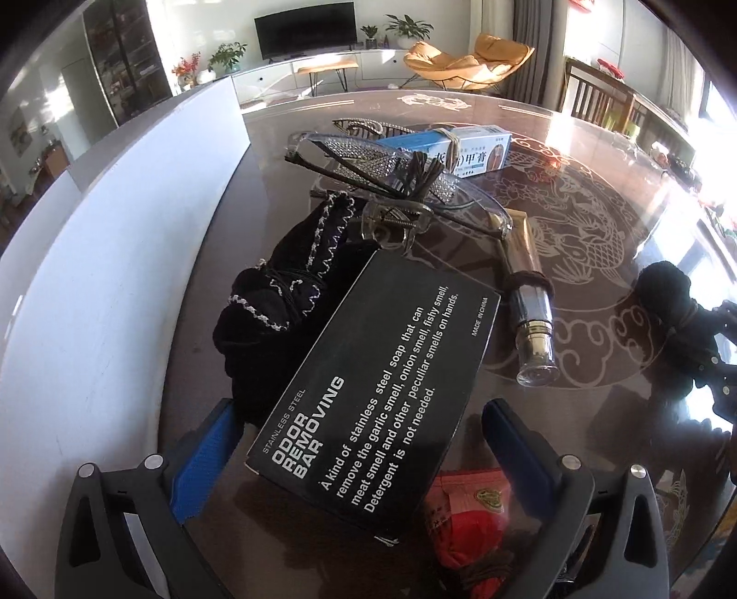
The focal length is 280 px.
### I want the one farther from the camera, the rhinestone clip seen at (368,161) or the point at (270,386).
the rhinestone clip seen at (368,161)

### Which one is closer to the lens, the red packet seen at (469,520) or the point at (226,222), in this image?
the red packet seen at (469,520)

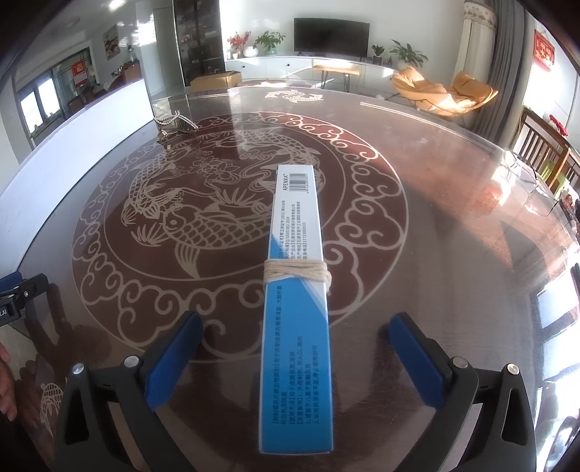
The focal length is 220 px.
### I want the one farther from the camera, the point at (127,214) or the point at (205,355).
the point at (127,214)

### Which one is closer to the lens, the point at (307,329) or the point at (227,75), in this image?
the point at (307,329)

